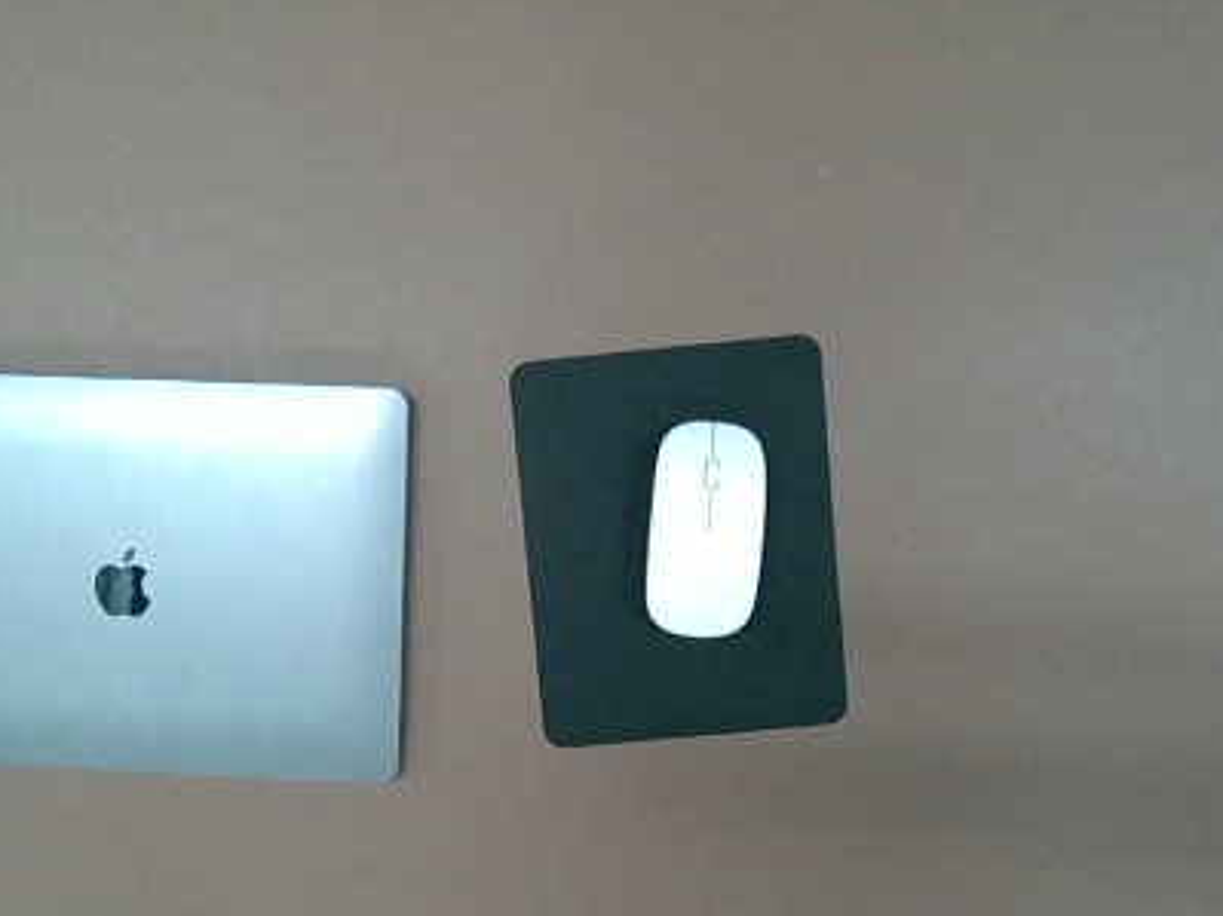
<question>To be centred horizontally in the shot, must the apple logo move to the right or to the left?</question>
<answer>Right</answer>
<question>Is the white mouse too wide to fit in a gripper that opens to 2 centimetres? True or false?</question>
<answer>True</answer>
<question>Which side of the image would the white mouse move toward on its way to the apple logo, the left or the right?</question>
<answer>Left</answer>
